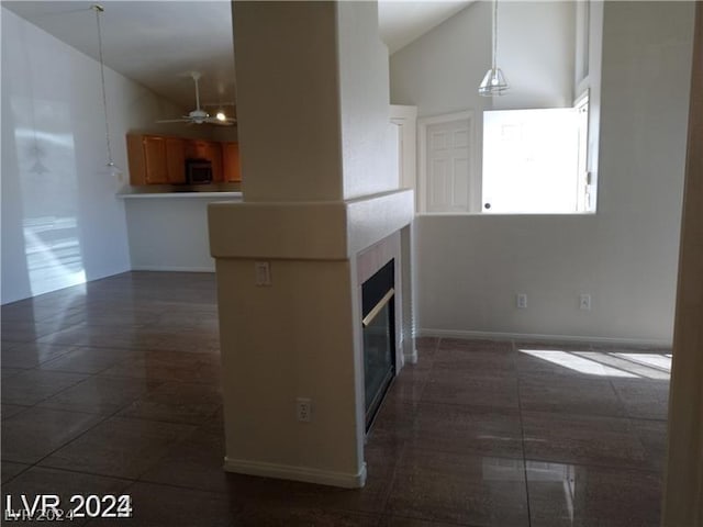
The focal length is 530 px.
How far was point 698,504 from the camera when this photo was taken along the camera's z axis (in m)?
1.32

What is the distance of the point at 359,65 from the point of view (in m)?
2.57

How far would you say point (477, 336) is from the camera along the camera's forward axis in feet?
14.4

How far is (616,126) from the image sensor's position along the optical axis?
12.9ft

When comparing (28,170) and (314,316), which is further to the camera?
(28,170)

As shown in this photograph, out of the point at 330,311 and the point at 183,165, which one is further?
the point at 183,165

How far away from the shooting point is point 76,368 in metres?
3.91

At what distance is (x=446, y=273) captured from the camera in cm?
439

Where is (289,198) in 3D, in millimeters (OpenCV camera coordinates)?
(-268, -282, 2293)

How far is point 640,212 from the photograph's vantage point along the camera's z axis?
13.0 feet

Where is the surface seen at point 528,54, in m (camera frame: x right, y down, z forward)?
(2.18, -2.57, 6.52)

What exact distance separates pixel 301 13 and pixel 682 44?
3.05 metres

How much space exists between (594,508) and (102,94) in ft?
25.5

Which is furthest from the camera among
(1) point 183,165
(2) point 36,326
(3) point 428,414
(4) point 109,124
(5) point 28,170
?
(1) point 183,165

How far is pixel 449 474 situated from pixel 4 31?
6.68 metres

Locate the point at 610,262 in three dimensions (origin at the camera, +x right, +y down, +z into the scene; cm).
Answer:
(198, 0, 408)

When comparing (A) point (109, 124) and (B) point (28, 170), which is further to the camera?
(A) point (109, 124)

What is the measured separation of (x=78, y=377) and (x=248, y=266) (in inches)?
85.8

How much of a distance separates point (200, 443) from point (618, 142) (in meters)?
3.54

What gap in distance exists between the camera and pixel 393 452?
104 inches

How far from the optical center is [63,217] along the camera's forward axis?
6.90 metres

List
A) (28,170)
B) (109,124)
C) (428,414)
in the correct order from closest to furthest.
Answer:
(428,414) < (28,170) < (109,124)

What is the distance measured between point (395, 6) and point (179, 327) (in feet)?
14.1
